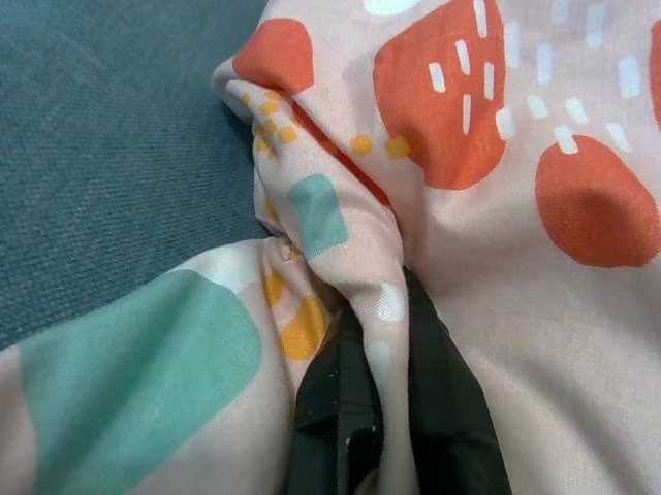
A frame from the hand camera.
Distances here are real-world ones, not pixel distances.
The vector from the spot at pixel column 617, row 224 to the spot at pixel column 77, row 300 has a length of 11.0cm.
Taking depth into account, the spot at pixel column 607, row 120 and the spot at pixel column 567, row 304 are 4.2cm apart.
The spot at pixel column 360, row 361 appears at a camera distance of 6.9cm.
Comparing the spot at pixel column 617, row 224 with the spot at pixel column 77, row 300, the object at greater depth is the spot at pixel column 77, row 300.
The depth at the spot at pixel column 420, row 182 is 8.9cm.
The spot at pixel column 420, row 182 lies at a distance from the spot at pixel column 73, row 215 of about 8.7cm.
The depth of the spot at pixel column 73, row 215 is 10.7cm.
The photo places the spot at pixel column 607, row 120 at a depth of 8.9cm.
